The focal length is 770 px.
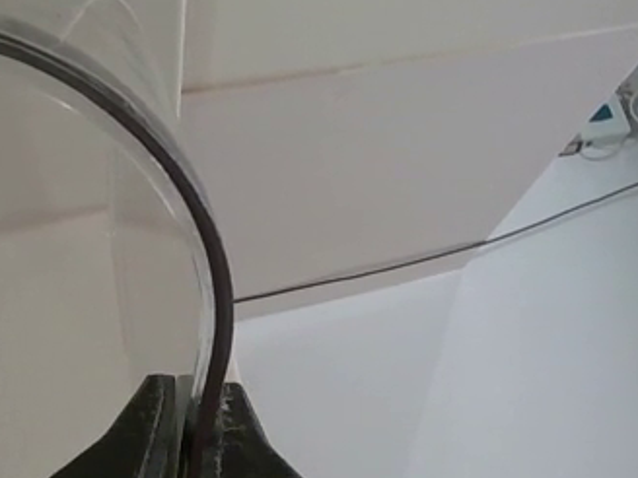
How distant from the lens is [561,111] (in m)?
1.279

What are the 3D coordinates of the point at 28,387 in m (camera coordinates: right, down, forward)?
(-0.324, 0.165, 0.811)

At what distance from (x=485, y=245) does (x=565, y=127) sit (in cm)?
46.6

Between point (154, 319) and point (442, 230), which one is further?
point (442, 230)

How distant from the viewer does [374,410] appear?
5.213ft

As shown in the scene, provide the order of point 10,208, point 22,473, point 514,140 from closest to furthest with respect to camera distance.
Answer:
1. point 22,473
2. point 10,208
3. point 514,140

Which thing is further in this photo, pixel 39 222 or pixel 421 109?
pixel 421 109

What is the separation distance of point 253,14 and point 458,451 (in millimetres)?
1114

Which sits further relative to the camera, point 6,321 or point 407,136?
point 407,136

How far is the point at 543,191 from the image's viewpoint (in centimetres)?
192.8

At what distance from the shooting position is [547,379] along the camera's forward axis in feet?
5.622

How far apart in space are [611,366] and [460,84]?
37.91 inches

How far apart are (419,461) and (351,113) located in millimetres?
836

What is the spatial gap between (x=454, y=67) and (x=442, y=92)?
0.053 m

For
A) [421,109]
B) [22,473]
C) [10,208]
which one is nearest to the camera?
[22,473]

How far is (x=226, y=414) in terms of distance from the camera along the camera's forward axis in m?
0.116

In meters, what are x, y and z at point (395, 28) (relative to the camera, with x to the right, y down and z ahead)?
(0.083, -0.234, 0.896)

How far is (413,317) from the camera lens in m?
1.695

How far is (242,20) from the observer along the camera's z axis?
0.780m

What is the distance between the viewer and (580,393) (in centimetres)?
171.8

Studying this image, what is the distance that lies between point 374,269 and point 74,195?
0.847 meters

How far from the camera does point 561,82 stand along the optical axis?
1.191 metres

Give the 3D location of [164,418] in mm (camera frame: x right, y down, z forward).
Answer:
(-24, 28, 114)
